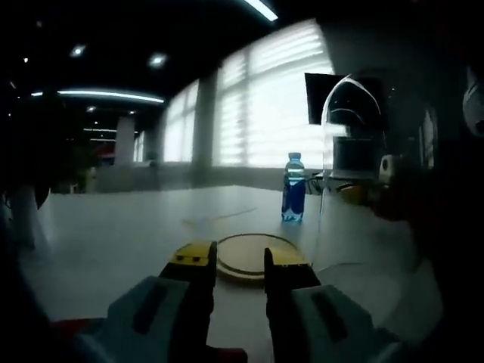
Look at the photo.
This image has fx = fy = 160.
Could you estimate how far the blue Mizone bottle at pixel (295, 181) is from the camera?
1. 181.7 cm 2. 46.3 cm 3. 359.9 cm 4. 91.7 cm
2. 46.3 cm
